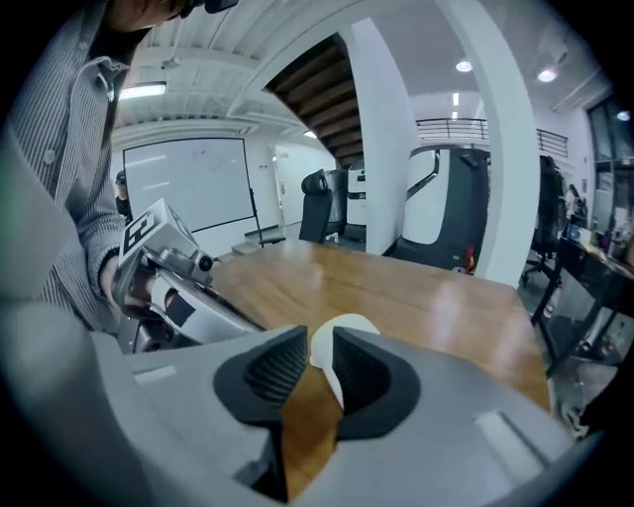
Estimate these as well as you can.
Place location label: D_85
please estimate depth for the spot at x=266, y=217
Use m. A rough figure will do. Digits only.
3.4

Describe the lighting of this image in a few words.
Bright indoor lighting, dark corners

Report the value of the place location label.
The place location label is D_85.

Guess how far the spot at x=290, y=230 is from the lens. Use m. A rough figure will do. Digits only.
3.8

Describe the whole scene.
A gripper with black ridged fingers is over a wooden table in a bright, white-walled office, with a rounded white object by its fingertips. A person in a striped shirt stands on the left beside another metallic device. Behind the table are a whiteboard, a staircase, pillars and dark office chairs.

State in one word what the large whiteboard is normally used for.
Writing

